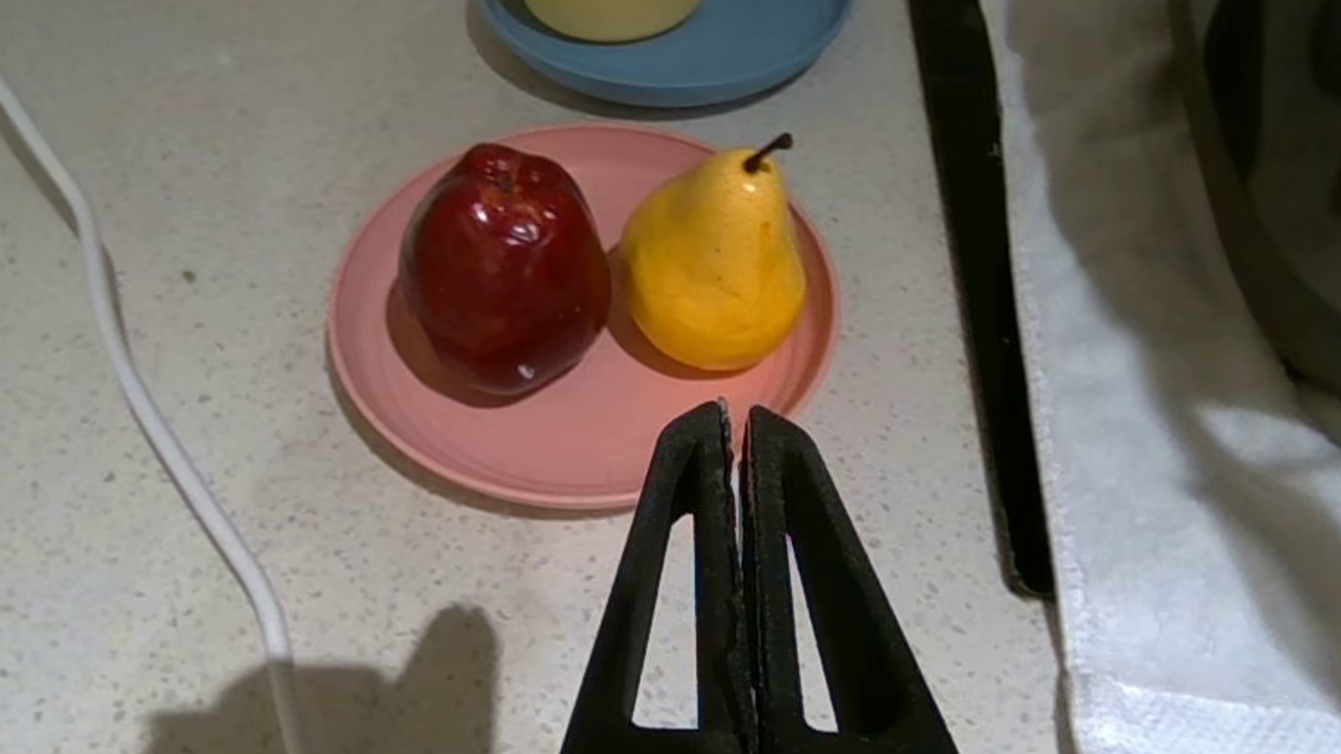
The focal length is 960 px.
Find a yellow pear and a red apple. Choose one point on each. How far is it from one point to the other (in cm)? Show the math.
Yellow pear: at (710, 248), depth ≈ 33.4 cm
Red apple: at (501, 252), depth ≈ 31.4 cm
Gap in the image plane ≈ 7.0 cm
Depth gap = 33.4 - 31.4 = 2.0 cm
Distance = √(gap in the image plane² + depth gap²) = √(7.0² + 2.0²) = 7.3 cm
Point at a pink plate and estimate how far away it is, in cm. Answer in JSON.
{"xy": [546, 451], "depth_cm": 36.3}
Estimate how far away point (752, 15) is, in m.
0.520
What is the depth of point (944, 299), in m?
0.418
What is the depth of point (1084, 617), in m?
0.330
